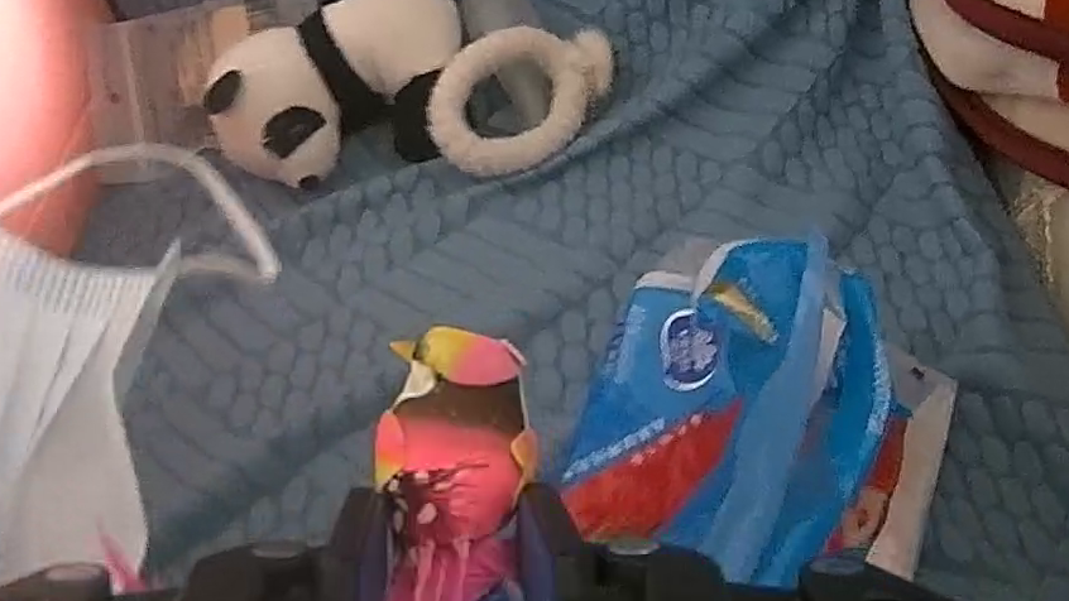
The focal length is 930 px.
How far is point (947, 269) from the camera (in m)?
0.278
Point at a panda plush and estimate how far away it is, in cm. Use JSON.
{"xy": [284, 99], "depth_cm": 35.4}
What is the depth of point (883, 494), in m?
0.221
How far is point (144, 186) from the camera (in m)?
0.401
